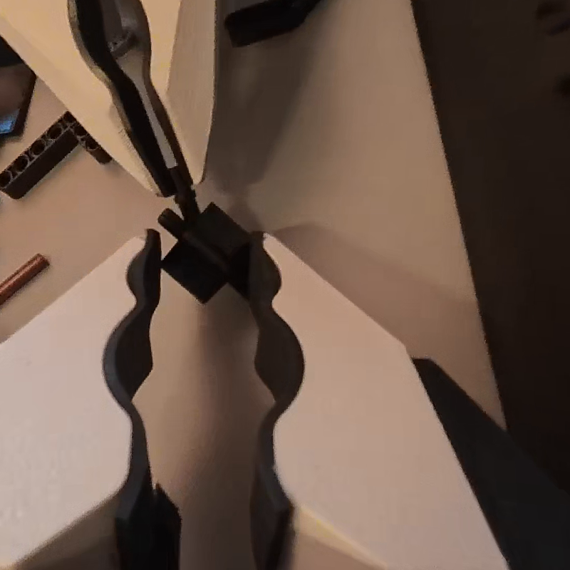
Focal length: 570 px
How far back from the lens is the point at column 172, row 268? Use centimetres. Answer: 14.3 centimetres.
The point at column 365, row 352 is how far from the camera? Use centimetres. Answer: 9.8 centimetres.
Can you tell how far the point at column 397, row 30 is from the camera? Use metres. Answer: 0.178 metres.
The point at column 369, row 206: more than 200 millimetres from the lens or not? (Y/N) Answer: N.
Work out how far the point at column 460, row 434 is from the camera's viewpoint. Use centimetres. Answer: 8.4 centimetres.
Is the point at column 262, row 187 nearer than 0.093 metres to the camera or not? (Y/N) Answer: N.
